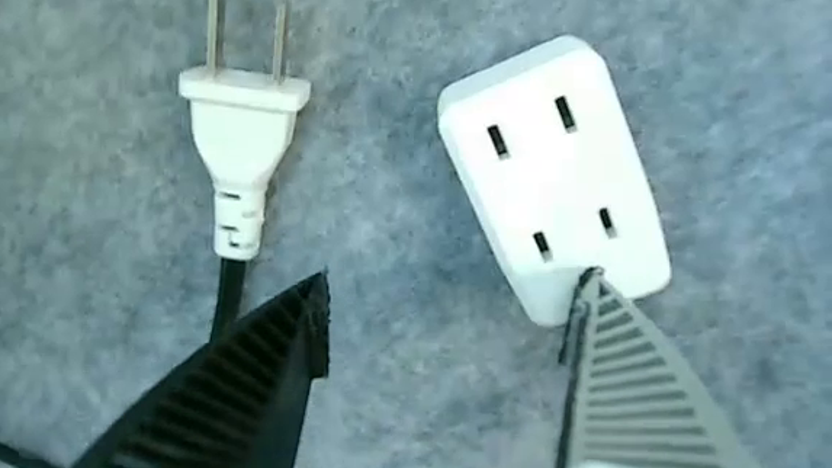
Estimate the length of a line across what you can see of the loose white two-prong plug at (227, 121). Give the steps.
True size ~ 2.0 cm
Edge pixels: (189, 109), (289, 142)
Apparent size = sqrt((289 - 189)**2 + (142 - 109)**2) = 105 px
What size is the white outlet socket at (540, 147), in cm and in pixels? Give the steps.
True size ~ 4.3 cm
Edge pixels: (508, 60), (585, 267)
Apparent size = sqrt((585 - 508)**2 + (267 - 60)**2) = 221 px
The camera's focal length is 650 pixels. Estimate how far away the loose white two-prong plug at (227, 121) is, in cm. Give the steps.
Depth = focal length * true size / apparent size = 650 * 2.0 / 105 = 12.4 cm
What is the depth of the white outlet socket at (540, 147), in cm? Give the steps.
Depth = focal length * true size / apparent size = 650 * 4.3 / 221 = 12.6 cm
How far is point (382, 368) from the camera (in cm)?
14.4
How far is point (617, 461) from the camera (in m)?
0.08
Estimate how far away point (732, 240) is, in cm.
12.7
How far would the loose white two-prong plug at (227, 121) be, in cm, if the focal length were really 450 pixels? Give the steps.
Depth = focal length * true size / apparent size = 450 * 2.0 / 105 = 8.6 cm
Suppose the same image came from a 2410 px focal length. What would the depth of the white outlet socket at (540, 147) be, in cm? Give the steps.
Depth = focal length * true size / apparent size = 2410 * 4.3 / 221 = 46.9 cm
